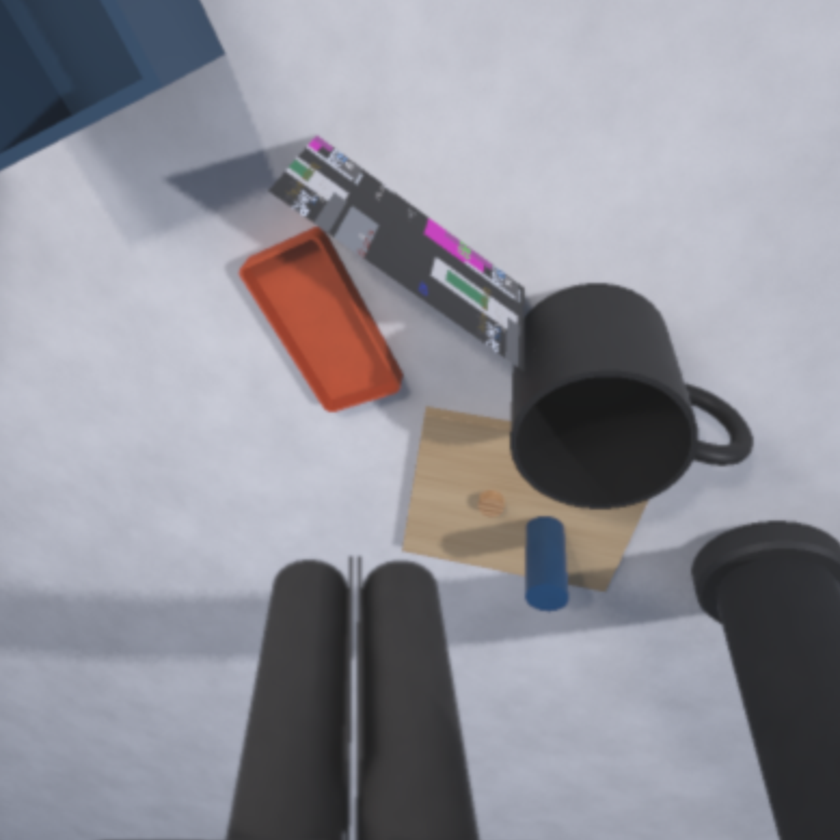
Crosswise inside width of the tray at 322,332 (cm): 4.9
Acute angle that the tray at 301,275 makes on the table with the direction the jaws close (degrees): 62
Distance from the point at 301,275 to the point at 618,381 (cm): 18.6
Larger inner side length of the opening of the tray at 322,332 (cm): 10.1
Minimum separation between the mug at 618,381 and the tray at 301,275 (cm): 6.5
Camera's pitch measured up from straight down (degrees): 38
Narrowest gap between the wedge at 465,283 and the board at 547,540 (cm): 6.1
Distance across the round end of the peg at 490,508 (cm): 1.6
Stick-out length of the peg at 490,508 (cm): 0.8
